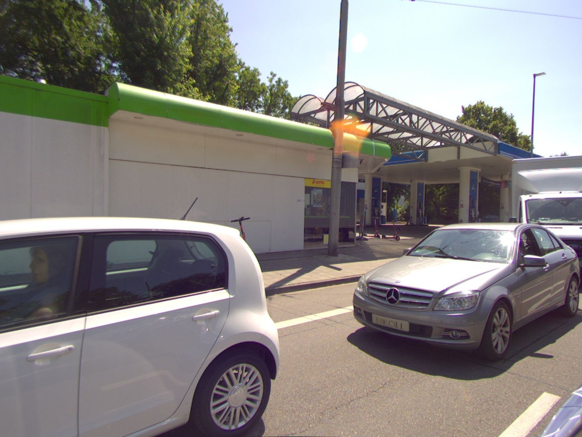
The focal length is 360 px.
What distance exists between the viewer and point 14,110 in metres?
7.14

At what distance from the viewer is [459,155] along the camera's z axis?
22.5 meters

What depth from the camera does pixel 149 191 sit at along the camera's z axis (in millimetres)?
9066

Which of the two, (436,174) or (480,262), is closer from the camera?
(480,262)

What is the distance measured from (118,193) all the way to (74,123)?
1.70 m

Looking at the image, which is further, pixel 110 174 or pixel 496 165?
pixel 496 165

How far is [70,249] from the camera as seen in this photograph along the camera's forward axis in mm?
2069

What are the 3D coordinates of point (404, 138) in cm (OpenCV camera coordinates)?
(653, -440, 2063)

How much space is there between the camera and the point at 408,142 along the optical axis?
2258 centimetres

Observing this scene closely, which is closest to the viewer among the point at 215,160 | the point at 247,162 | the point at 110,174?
the point at 110,174

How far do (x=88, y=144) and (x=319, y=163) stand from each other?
7169 mm

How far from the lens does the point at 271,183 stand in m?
11.4

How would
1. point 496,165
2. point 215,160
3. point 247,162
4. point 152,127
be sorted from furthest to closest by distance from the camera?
point 496,165
point 247,162
point 215,160
point 152,127

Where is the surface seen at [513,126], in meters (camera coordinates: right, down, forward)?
(27.82, -11.05, 44.77)

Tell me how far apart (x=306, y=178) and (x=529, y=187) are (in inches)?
264

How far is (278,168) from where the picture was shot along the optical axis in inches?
455

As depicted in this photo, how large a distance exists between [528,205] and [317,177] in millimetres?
6285

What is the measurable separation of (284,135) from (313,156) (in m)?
2.47

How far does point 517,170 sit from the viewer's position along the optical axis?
36.6 ft

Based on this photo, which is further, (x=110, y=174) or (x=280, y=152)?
(x=280, y=152)

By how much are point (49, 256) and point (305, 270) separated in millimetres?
7301

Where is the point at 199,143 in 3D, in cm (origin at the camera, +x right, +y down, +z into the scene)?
(-248, -197, 984)

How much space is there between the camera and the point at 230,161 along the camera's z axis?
1043 centimetres
